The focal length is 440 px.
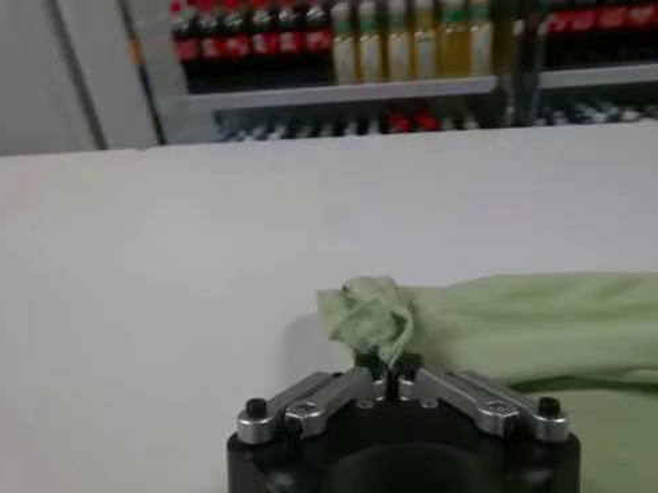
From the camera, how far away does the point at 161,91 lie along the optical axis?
49.97 inches

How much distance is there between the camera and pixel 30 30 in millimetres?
1844

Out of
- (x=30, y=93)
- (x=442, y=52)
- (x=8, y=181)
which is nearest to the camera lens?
(x=8, y=181)

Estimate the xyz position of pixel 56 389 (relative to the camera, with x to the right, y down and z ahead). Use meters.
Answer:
(-0.151, 0.080, 0.255)

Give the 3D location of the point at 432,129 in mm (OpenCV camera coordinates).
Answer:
(299, -337, 1259)

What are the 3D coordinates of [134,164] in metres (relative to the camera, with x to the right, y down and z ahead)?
(-0.240, -0.102, 0.567)

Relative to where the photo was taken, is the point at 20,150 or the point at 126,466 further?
the point at 20,150

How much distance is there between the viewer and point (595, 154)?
0.457 m

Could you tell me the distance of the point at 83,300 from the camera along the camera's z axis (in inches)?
12.86

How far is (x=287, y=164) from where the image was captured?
51.3 cm

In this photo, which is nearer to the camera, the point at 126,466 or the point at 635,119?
the point at 126,466

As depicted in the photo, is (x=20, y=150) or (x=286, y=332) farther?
(x=20, y=150)

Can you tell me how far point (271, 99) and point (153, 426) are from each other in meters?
1.135

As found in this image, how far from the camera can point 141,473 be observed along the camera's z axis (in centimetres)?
20.4

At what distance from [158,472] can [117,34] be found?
1.987m

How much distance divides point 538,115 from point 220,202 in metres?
1.224

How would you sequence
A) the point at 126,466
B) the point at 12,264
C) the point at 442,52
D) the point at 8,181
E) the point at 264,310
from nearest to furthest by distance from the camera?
the point at 126,466 → the point at 264,310 → the point at 12,264 → the point at 8,181 → the point at 442,52

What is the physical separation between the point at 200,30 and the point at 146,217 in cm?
95.5

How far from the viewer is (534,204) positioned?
37.7 centimetres

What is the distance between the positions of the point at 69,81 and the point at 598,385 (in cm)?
222.8

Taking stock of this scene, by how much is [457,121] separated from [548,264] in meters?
1.157

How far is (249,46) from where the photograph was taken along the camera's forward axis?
1202 mm

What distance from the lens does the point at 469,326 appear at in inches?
10.36
